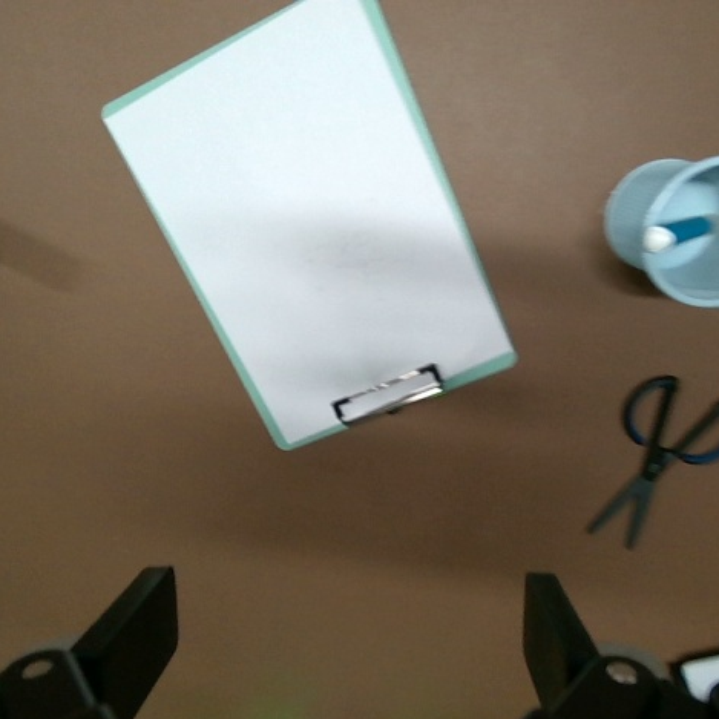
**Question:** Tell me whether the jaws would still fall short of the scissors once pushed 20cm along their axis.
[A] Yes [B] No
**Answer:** [A] Yes

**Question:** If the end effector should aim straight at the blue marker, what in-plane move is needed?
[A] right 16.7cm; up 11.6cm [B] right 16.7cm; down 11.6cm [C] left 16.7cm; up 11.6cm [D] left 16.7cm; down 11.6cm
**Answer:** [A] right 16.7cm; up 11.6cm

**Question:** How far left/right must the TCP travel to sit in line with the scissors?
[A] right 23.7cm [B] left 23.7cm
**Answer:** [A] right 23.7cm

